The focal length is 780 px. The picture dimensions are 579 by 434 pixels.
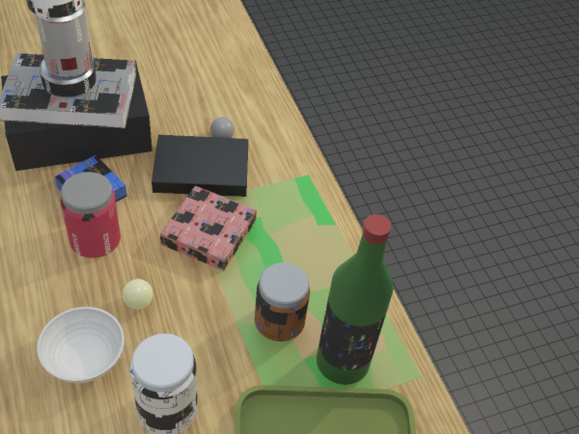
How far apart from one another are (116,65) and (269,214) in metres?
0.359

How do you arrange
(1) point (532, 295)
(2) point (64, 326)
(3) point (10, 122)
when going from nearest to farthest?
(2) point (64, 326), (3) point (10, 122), (1) point (532, 295)

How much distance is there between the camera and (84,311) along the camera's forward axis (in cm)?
108.2

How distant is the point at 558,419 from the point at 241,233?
3.399 ft

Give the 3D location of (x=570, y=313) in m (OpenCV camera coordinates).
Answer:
(0.725, 0.250, 2.014)

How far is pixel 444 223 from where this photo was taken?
2180mm

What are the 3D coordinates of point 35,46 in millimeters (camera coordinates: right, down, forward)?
(-485, -325, 1484)

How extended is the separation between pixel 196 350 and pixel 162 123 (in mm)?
462

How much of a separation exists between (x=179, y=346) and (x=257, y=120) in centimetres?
57.2

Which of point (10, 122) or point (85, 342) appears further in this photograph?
point (10, 122)

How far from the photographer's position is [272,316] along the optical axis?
1058 mm

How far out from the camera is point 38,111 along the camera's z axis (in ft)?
3.995

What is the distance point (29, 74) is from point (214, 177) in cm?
34.4

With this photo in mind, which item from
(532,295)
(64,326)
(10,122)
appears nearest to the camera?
(64,326)

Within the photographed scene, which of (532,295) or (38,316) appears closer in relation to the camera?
(38,316)

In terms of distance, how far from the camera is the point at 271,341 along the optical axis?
1.108 m

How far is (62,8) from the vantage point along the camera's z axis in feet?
3.650

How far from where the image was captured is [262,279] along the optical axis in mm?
1055

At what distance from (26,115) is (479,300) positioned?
1261 mm

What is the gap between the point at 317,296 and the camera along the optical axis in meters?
1.164

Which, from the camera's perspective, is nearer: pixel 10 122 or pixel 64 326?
pixel 64 326

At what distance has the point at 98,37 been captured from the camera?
59.72 inches

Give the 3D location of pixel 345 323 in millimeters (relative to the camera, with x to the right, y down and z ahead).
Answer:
(69, 131, 961)
